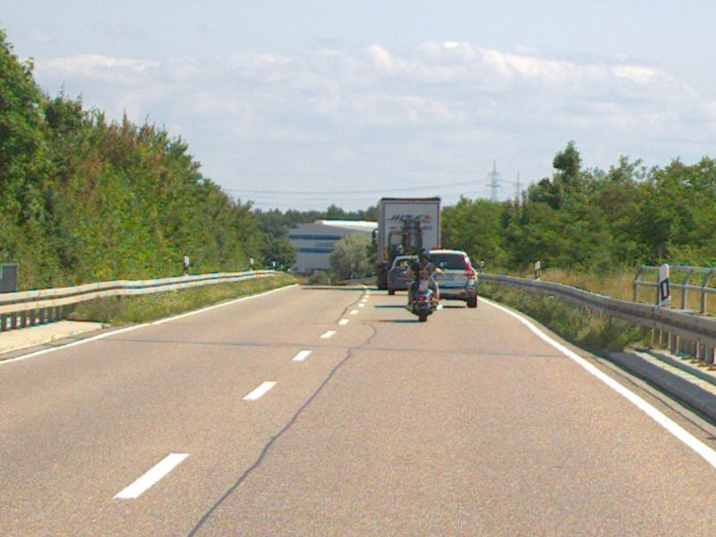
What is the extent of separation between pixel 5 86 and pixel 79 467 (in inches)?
2176

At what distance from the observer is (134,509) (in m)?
18.0

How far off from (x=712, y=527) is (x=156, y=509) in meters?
3.17

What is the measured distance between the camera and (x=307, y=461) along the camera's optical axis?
70.0ft

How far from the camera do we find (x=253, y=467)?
2115cm

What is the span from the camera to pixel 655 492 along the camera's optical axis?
19.2m

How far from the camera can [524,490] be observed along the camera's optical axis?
19.3 m

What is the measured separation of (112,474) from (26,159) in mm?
55877

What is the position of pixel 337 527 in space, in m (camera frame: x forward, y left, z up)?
(16.75, 0.11, -1.33)

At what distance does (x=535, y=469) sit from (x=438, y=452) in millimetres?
1504

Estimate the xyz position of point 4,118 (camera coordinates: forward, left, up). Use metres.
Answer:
(76.61, 8.28, 3.50)

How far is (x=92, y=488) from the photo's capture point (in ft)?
63.3

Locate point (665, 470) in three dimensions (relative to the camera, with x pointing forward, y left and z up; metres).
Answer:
(20.84, -1.98, -1.29)

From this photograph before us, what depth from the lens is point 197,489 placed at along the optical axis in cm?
1937

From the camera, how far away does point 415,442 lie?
23408mm

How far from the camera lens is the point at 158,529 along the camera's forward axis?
1666 cm
